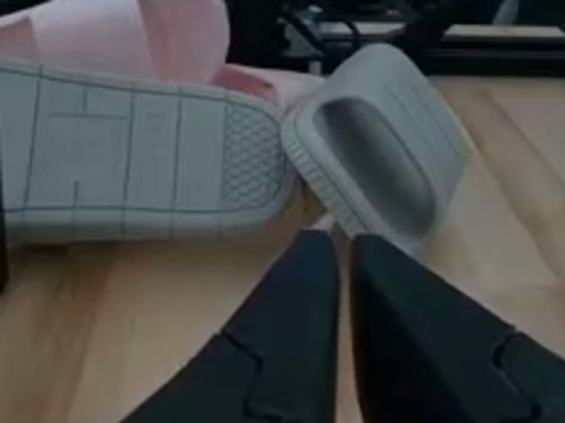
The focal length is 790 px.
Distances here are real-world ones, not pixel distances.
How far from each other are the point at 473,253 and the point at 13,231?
0.853 ft

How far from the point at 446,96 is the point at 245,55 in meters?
0.186

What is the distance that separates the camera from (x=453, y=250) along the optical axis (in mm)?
472

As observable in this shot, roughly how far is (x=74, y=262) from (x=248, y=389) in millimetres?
395

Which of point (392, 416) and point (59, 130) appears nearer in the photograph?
point (392, 416)

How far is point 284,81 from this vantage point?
0.568 meters

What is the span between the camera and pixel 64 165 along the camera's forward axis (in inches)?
16.90

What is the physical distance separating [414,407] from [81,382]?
306mm

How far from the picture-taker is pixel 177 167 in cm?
44.3

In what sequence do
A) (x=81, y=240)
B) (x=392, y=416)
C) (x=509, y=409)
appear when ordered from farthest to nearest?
(x=81, y=240) > (x=392, y=416) > (x=509, y=409)

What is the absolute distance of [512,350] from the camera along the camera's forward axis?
73mm

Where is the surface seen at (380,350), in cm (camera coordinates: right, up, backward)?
(1.1, -1.5, -8.9)

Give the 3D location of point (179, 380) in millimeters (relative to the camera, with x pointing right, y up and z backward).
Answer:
(-9, -14, -68)

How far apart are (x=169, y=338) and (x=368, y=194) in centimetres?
12.8

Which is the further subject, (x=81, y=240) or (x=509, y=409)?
(x=81, y=240)

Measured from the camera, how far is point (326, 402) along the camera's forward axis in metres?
0.068

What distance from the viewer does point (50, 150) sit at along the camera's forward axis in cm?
43.0

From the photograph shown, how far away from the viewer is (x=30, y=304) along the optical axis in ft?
1.348

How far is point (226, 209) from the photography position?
17.38 inches

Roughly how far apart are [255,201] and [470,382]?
0.382 m

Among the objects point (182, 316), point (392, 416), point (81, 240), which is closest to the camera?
point (392, 416)

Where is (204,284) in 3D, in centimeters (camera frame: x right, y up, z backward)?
(-4.2, -3.9, -43.1)
